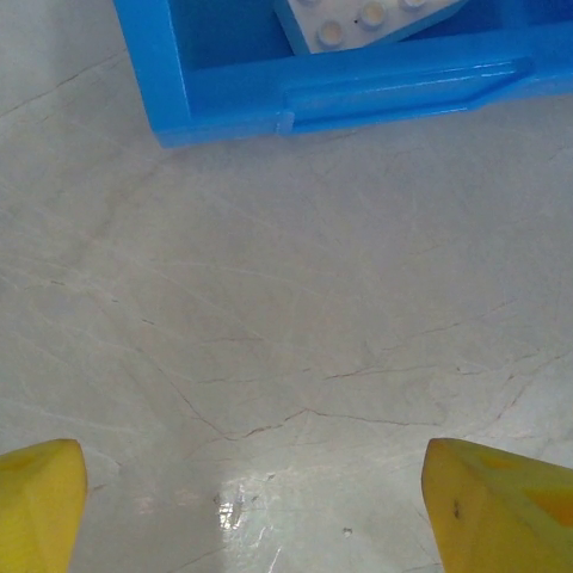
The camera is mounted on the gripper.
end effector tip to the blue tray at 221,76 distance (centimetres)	10.0
